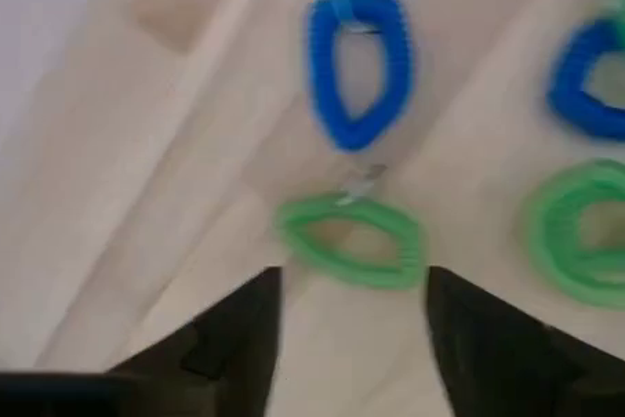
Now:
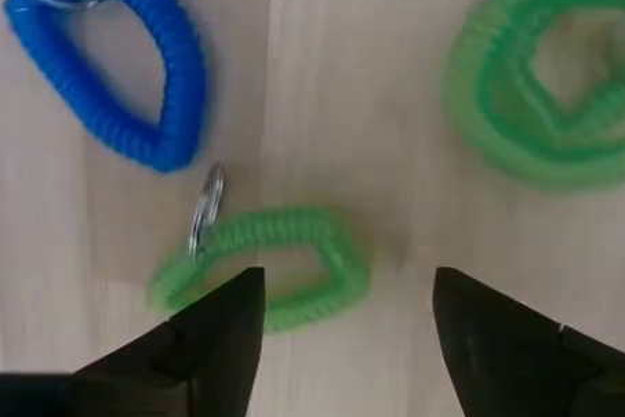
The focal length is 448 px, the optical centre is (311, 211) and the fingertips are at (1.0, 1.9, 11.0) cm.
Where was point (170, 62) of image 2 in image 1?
[388, 91]
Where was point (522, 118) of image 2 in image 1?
[557, 245]
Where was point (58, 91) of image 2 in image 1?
[303, 59]
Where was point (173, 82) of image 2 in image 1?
[383, 102]
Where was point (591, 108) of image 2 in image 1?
[596, 258]
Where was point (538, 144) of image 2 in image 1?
[561, 261]
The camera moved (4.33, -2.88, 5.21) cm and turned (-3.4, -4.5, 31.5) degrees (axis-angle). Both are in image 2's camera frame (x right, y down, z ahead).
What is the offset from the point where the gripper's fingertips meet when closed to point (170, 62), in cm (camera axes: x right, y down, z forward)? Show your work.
Match in image 1: (388, 91)
Lens distortion: small
With the camera's turn undone = (388, 91) rotated by (3.4, 4.5, -31.5) degrees = (341, 29)
Disparity in x = 341 − 170 = 171 px
Pixels from centre = 341 − 311 = 30 px
Depth = (focal length × move right − pixels from centre × move ahead) / disparity = (448 × 4.33 − 30 × 5.21) / 171 = (1939.84 − 156.3) / 171 = 1783.54 / 171 = 10.4 cm
Right of the camera = (x − centre x) × depth / focal length = (170 − 311) × 10.4 / 448 = -3.3 cm
Down from the camera = (y − centre y) × depth / focal length = (62 − 211) × 10.4 / 448 = -3.5 cm
Offset = (right, down, depth) − fingertips = (-3.3, -3.5, 10.4) − (1.0, 1.9, 11.0) = (-4.3, -5.4, -0.6) cm
Between the fingers? no
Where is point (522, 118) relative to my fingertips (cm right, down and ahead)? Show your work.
Match in image 1: (557, 245)
Lens distortion: small
With the camera's turn undone = (557, 245) rotated by (3.4, 4.5, -31.5) degrees = (578, 70)
Disparity in x = 578 − 522 = 56 px
Pixels from centre = 578 − 311 = 267 px
Depth = (focal length × move right − pixels from centre × move ahead) / disparity = (448 × 4.33 − 267 × 5.21) / 56 = (1939.84 − 1391.07) / 56 = 548.77 / 56 = 9.8 cm
Right of the camera = (x − centre x) × depth / focal length = (522 − 311) × 9.8 / 448 = 4.6 cm
Down from the camera = (y − centre y) × depth / focal length = (118 − 211) × 9.8 / 448 = -2.0 cm
Offset = (right, down, depth) − fingertips = (4.6, -2.0, 9.8) − (1.0, 1.9, 11.0) = (3.6, -3.9, -1.2) cm
Between the fingers? no
